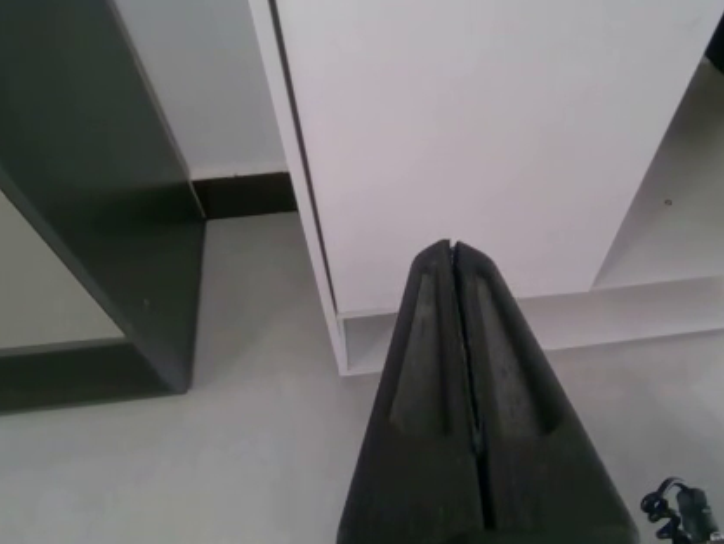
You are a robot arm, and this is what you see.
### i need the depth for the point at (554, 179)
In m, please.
0.409 m

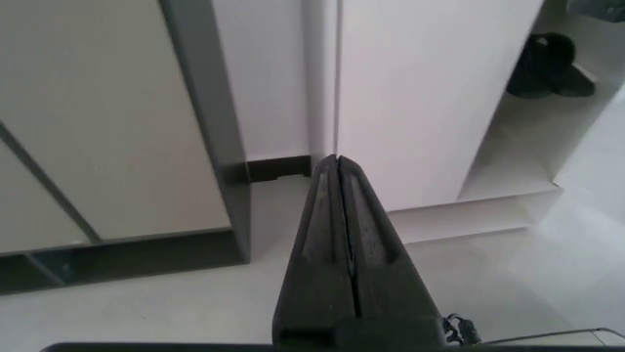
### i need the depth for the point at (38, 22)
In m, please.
0.334 m

